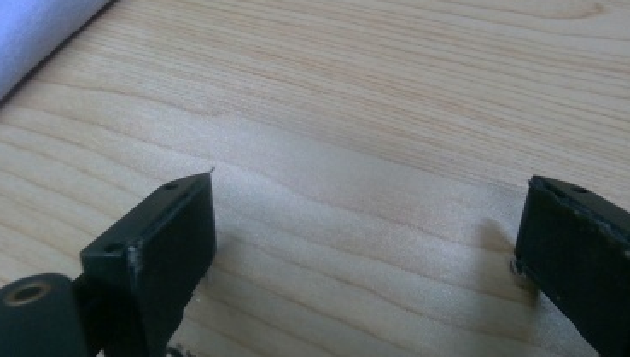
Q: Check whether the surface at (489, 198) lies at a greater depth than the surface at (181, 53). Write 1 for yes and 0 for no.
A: 0
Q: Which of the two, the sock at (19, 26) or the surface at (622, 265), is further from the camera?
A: The more distant is the sock at (19, 26).
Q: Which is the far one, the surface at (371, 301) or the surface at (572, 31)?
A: The surface at (572, 31) sits farther back.
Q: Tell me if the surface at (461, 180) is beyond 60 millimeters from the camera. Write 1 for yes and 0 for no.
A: 1
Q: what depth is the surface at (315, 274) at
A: Estimated at 97 millimeters.
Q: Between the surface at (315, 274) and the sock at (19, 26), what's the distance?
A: It's about 125 millimeters.
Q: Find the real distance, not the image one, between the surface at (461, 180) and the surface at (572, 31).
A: The distance is about 83 millimeters.
